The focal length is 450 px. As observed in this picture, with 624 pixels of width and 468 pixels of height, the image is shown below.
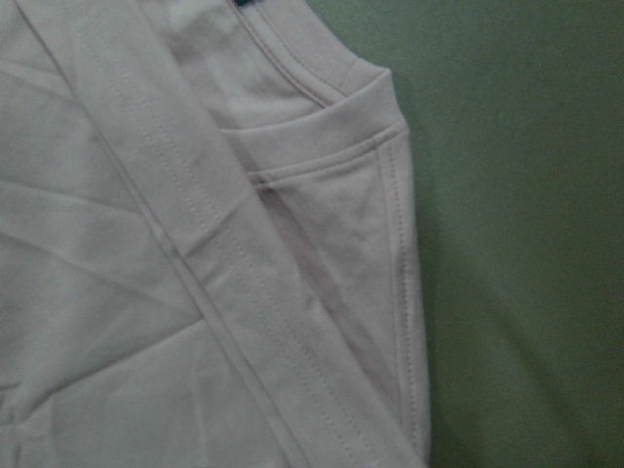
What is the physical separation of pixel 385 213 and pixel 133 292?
95 millimetres

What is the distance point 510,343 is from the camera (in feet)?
0.52

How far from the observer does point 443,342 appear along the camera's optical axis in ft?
0.52

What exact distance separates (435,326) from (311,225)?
2.23 inches

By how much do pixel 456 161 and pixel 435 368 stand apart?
0.07m

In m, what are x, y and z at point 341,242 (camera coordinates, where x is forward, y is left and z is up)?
(0.162, -0.010, -0.004)

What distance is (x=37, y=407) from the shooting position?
160 mm

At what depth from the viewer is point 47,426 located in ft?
0.52

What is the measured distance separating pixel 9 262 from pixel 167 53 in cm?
9.6

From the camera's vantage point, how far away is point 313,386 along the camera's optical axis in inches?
6.25

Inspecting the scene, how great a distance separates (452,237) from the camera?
0.16m

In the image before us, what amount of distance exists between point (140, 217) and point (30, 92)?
63 millimetres

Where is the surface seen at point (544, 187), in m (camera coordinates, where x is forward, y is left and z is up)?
(0.163, -0.084, 0.016)

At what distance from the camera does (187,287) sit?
16.2 centimetres

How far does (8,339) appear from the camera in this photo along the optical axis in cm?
16.2

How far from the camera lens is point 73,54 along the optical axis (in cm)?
16.5

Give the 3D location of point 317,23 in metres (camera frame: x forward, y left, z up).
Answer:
(0.168, -0.002, 0.078)

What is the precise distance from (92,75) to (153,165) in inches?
1.58
